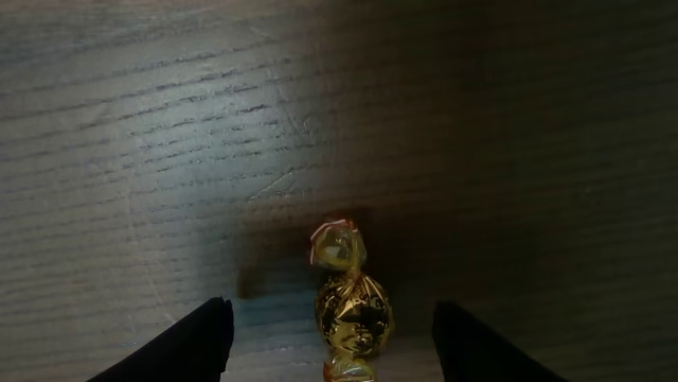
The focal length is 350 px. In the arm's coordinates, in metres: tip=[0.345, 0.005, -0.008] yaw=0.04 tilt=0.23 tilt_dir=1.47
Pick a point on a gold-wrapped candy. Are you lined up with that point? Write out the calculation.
Gold-wrapped candy: pixel (352, 306)
Spot straight below the gripper: (338, 300)
Error right in the image ≈ 0.004 m
Error up in the image ≈ 0.003 m
Image right, in the arm's axes = (cos(yaw), sin(yaw)) = (cos(0.04), sin(0.04)) = (0.999, 0.040)
Image up, in the arm's axes = (-sin(yaw), cos(yaw)) = (-0.040, 0.999)
Move = error right × image right + error up × image up = 0.004 × (0.999, 0.040) + 0.003 × (-0.040, 0.999) = (0.004, 0.003) m
New position = tip + move = (0.345, 0.005) + (0.004, 0.003) = (0.349, 0.008) m
Distance to move = √(0.004² + 0.003²) = 0.005 m
Lined up (within 0.02 m)? 0.005 < 0.02, so yes
